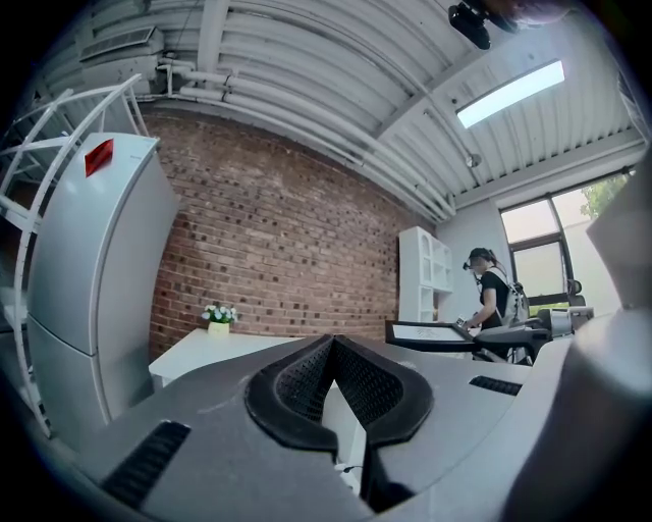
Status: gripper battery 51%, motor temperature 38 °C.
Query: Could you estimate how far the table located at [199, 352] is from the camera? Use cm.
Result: around 49.0 cm
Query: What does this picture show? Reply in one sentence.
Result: A wide-angle view from a gripper shows a room with a brick wall, a tall fridge, a potted plant on a white table, and a person working near a window.
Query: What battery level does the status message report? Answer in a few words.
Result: 51%
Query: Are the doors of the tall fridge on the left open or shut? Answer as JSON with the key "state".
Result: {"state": "shut"}
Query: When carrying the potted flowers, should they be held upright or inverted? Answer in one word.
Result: Upright
